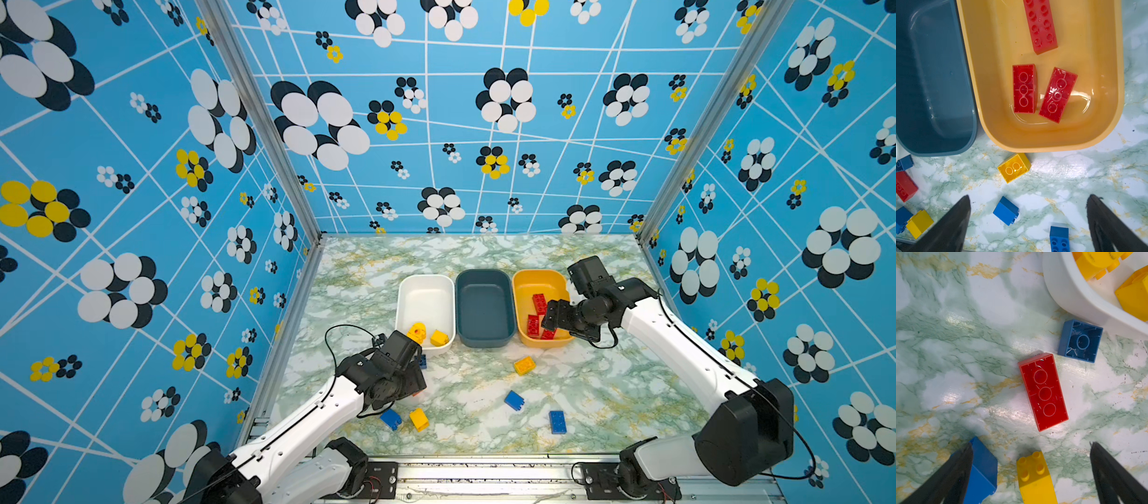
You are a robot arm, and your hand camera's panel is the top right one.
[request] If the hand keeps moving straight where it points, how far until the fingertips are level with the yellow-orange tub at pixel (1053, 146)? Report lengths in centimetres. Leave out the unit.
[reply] 7
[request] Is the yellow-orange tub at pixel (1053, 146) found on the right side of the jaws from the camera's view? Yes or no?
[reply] Yes
